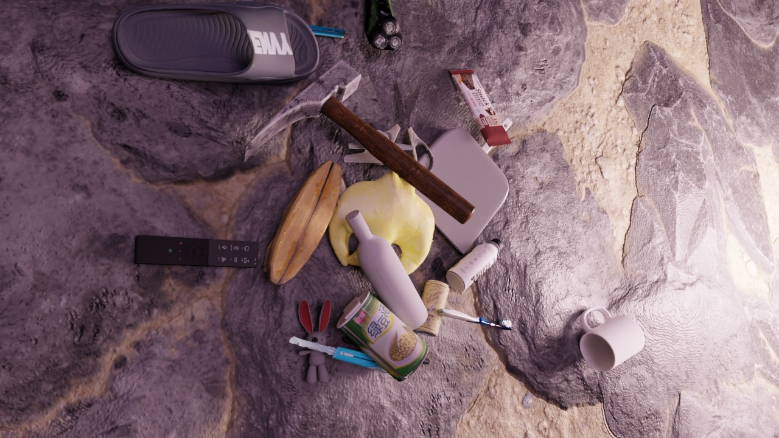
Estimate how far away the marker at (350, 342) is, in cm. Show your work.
Edges: (341, 341), (429, 363)
True size across the line of sight ≈ 13.3 cm
Size in the image = sqrt((429 - 341)^2 + (363 - 341)^2) = 91 px
Focal length ≈ 560 px
Depth = focal length * true size / size in the image = 560 * 13.3 / 91 = 81.8 cm
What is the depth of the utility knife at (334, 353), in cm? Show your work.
Edges: (288, 340), (380, 366)
True size across the line of sight ≈ 12.9 cm
Size in the image = sqrt((380 - 288)^2 + (366 - 340)^2) = 96 px
Depth = focal length * true size / size in the image = 560 * 12.9 / 96 = 75.2 cm
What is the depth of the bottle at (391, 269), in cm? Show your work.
Edges: (350, 212), (418, 327)
True size across the line of sight ≈ 18.9 cm
Size in the image = sqrt((418 - 350)^2 + (327 - 212)^2) = 134 px
Depth = focal length * true size / size in the image = 560 * 18.9 / 134 = 79.0 cm
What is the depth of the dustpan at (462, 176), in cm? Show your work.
Edges: (491, 147), (435, 224)
True size across the line of sight ≈ 16.2 cm
Size in the image = sqrt((491 - 435)^2 + (224 - 147)^2) = 95 px
Depth = focal length * true size / size in the image = 560 * 16.2 / 95 = 95.5 cm
